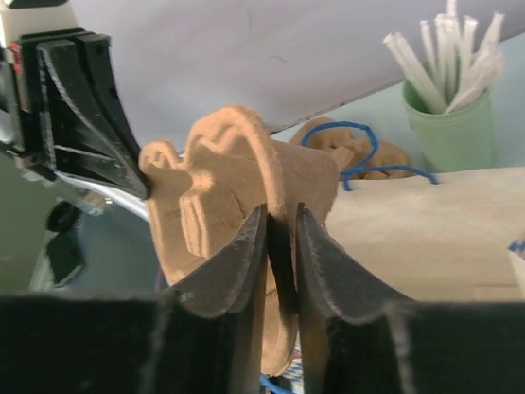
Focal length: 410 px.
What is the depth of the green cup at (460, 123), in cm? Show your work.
Actual size ≈ 10.1 cm
Opposite edges: (411, 127), (492, 122)
Size in the image = √((492 - 411)² + (127 - 122)²) = 81 px
Depth = focal length × actual size / size in the image = 410 × 10.1 / 81 = 51.1 cm
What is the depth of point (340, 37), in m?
0.743
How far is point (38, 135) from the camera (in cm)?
29.9
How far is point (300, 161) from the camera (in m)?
0.166
